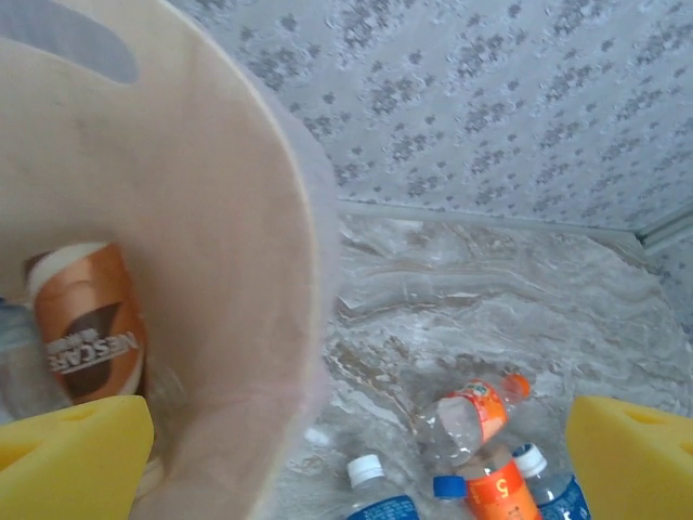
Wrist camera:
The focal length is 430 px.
Work out how far left or right the bin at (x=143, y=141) is from the claw. Measure in cm. 11.0 centimetres left, roughly.
Work out how far left or right the bottle at (x=453, y=427) is from the claw. Measure in cm. 9.3 centimetres right, roughly.
How far must you still advance to be level with the bin (cm)? Around 15.3 centimetres to go.
From this vantage point, how far off is the bottle at (x=453, y=427) (cm)? The bottle at (x=453, y=427) sits about 40.3 centimetres away.
